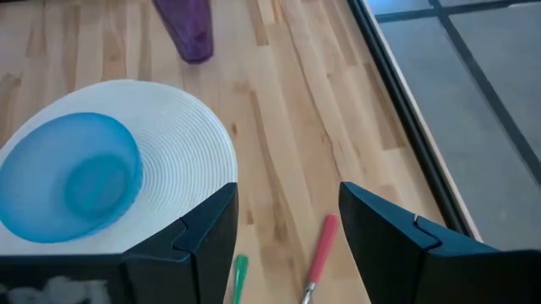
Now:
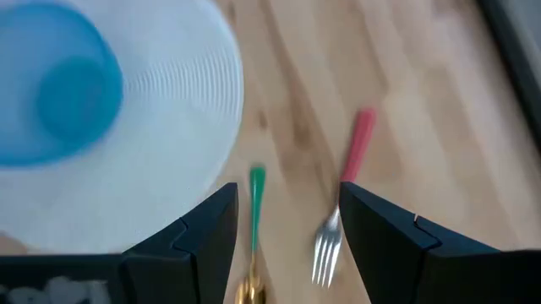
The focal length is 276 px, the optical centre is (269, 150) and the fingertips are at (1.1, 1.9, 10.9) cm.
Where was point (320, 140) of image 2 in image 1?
[294, 238]
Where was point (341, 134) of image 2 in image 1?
[311, 237]
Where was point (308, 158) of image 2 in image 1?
[283, 252]
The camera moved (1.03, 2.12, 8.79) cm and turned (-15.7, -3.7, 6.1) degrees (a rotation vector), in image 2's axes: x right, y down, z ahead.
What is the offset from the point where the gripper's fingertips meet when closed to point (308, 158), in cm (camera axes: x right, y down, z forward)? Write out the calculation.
Same point in image 1: (283, 252)
Lens distortion: small, but the point shifts too little to triangulate reliably
Estimated depth ≈ 31.1 cm
Right of the camera = (x − centre x) × depth / focal length = (308 − 269) × 31.1 / 276 = 4.4 cm
Down from the camera = (y − centre y) × depth / focal length = (158 − 150) × 31.1 / 276 = 0.9 cm
From the fingertips = (right, down, depth) − fingertips = (4.4, 0.9, 31.1) − (1.1, 1.9, 10.9) = (3.3, -1.0, 20.2) cm
If I closed now, would that point be between the fingertips? no
